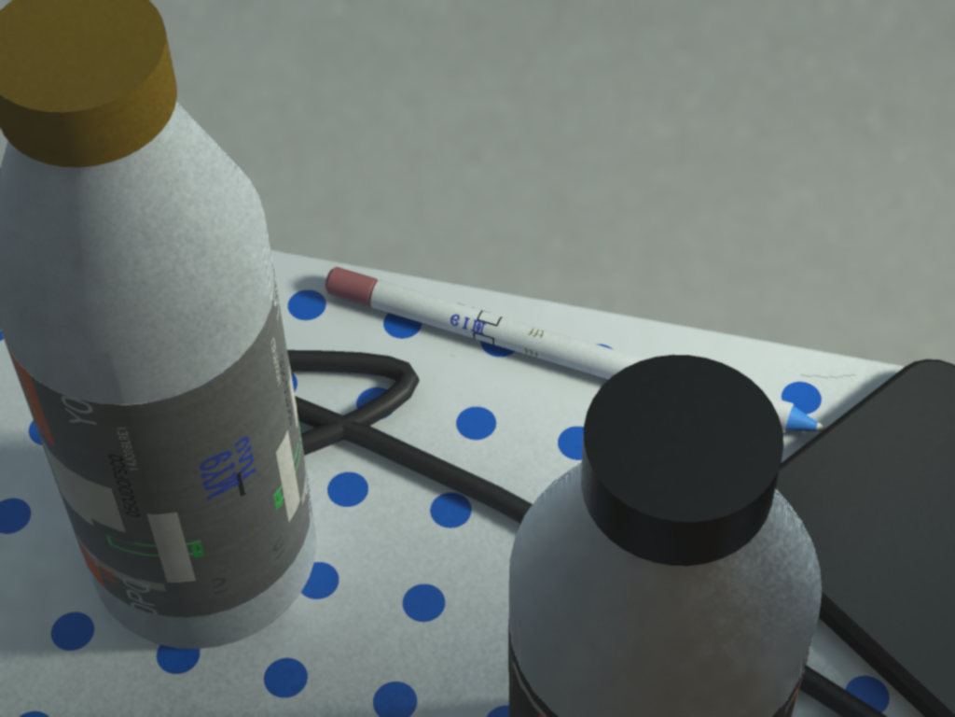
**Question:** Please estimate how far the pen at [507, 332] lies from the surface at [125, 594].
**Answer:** 4.5 inches.

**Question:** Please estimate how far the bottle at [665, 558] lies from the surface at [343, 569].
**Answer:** 6.3 inches.

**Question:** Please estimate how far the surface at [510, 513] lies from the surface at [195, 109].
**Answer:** 47.1 inches.

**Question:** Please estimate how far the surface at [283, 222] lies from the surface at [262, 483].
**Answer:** 44.9 inches.

